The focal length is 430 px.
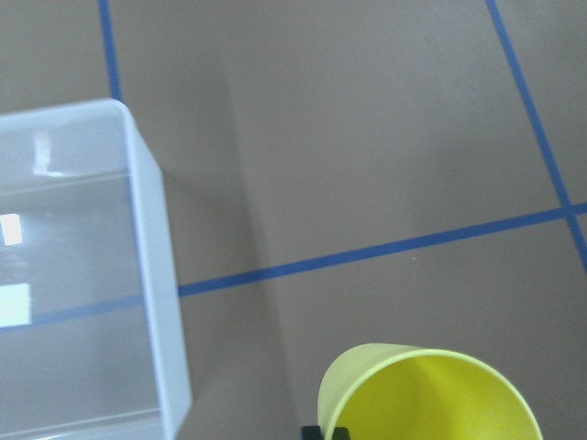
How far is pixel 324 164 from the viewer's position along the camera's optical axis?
1.348 feet

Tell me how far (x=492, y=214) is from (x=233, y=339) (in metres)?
0.27

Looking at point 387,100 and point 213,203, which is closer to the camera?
point 213,203

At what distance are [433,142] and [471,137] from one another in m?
0.04

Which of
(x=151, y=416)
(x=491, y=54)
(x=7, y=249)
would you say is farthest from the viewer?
(x=491, y=54)

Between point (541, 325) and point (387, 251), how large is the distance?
0.15 meters

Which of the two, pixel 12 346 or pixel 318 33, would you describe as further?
pixel 318 33

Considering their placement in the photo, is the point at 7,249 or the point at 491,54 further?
the point at 491,54

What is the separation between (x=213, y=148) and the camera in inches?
16.25

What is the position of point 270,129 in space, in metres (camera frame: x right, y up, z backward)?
(-0.023, 0.091, -0.418)

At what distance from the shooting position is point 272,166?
410mm

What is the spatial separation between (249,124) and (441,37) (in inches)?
8.72

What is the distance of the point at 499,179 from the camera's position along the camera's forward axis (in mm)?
410

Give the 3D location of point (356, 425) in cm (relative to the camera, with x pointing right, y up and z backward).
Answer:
(3.4, -11.2, -23.5)

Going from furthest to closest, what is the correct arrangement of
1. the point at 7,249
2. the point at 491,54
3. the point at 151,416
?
the point at 491,54
the point at 7,249
the point at 151,416

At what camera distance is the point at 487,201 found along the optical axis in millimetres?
404

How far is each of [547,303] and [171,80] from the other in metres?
0.42

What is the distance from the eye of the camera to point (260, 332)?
0.38 meters

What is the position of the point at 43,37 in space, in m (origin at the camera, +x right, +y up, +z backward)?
(-0.259, 0.192, -0.439)

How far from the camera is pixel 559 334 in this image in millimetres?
378

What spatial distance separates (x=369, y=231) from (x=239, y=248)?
0.396 ft

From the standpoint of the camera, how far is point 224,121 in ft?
1.38

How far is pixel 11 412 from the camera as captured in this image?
1.174ft
